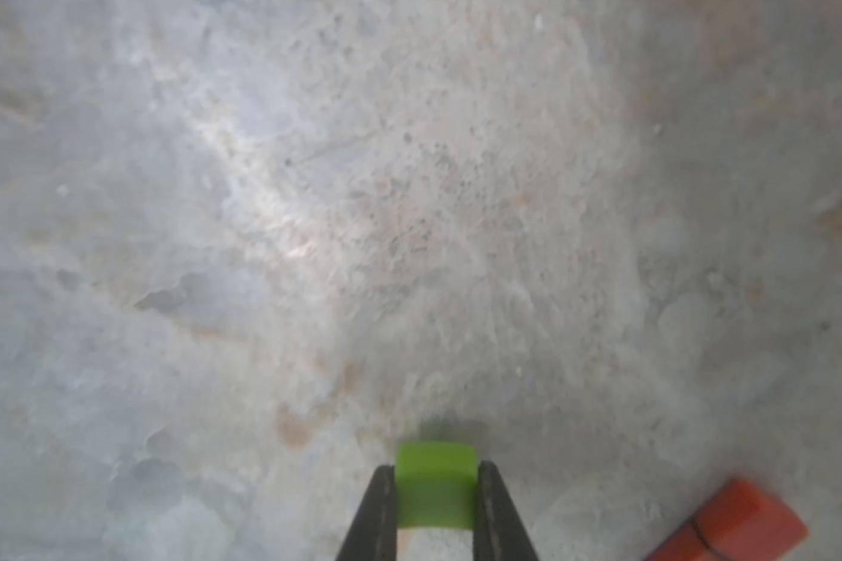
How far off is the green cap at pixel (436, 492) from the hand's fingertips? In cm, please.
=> I estimate 0.9 centimetres.
